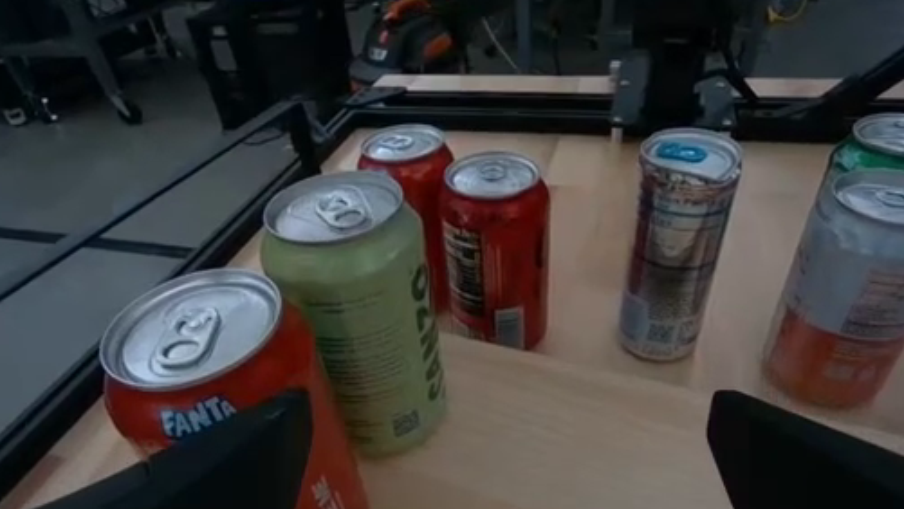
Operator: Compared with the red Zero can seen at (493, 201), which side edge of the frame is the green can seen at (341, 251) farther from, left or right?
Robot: right
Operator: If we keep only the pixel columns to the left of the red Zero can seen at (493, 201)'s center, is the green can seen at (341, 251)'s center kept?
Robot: yes
